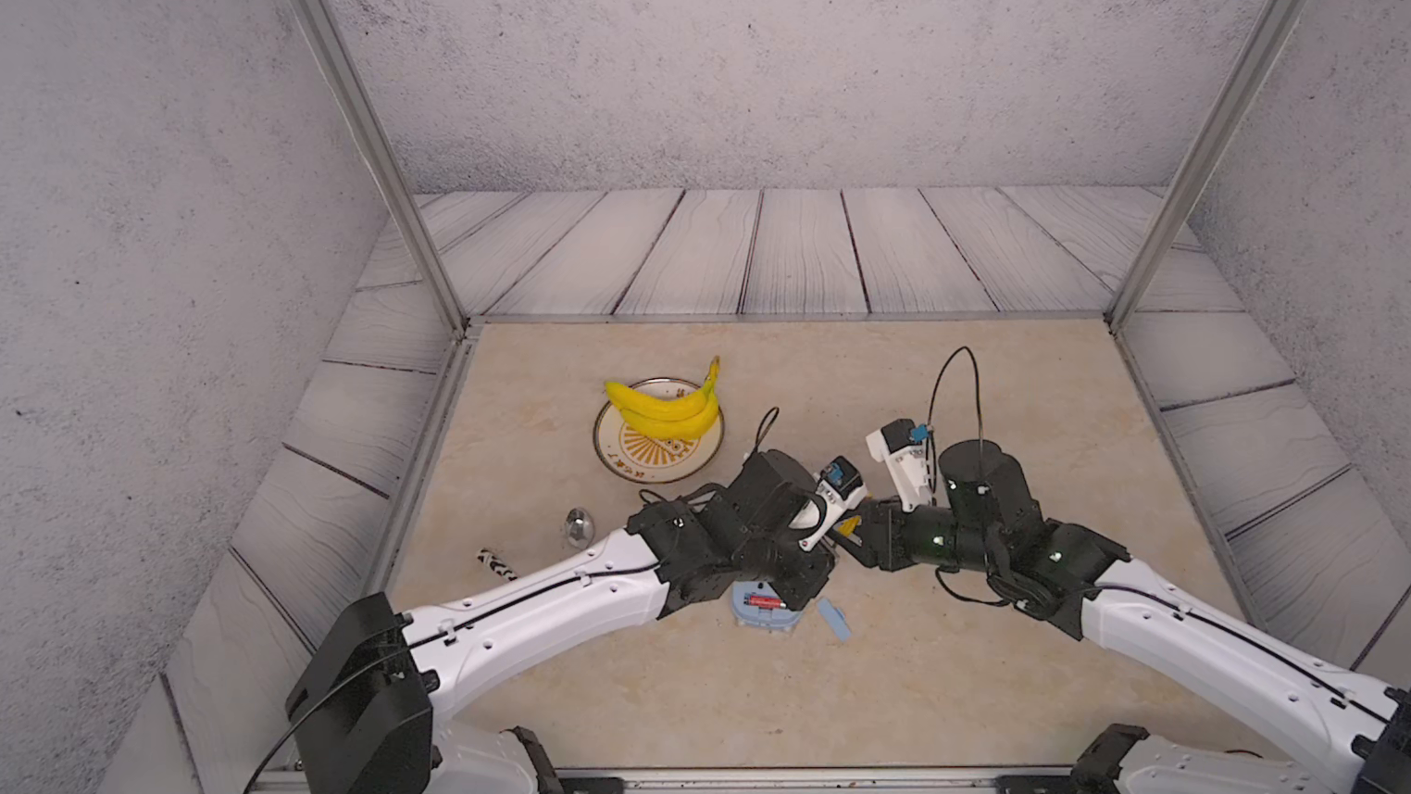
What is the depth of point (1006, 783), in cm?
76.1
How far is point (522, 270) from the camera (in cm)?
119.8
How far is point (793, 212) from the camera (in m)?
1.112
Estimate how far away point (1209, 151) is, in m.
0.996
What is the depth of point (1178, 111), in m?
0.986
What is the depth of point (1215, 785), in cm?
55.1
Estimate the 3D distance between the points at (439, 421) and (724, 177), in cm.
59.9
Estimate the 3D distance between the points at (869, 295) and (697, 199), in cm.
35.7
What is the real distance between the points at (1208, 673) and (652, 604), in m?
0.395
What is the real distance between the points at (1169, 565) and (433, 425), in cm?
111.0
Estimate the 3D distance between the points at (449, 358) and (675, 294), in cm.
41.8
